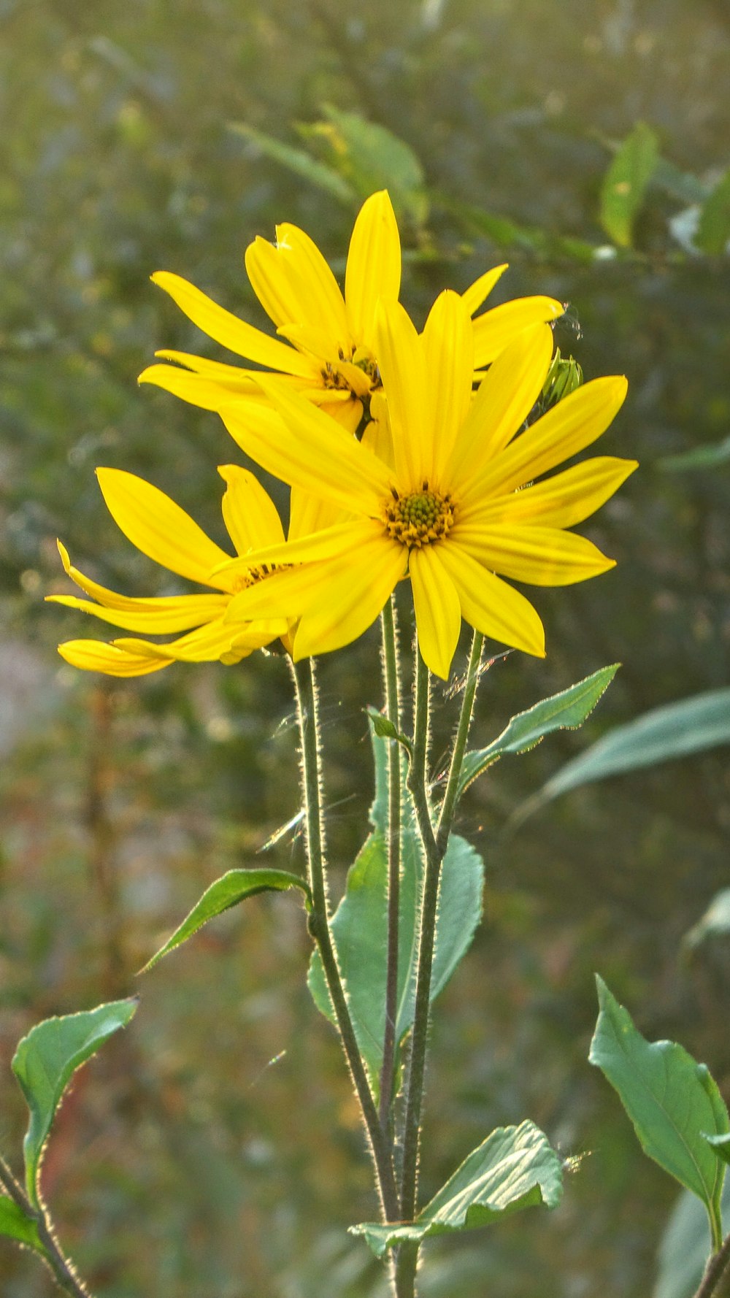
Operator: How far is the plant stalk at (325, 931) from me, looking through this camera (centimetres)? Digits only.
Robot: 33.3
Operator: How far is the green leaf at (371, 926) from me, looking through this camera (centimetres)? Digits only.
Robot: 38.2
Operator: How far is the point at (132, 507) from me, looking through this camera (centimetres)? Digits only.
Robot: 34.6
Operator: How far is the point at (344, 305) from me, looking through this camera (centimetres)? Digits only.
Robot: 35.5
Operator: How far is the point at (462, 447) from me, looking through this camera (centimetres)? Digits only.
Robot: 32.0
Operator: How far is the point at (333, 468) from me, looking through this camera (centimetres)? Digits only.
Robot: 31.6
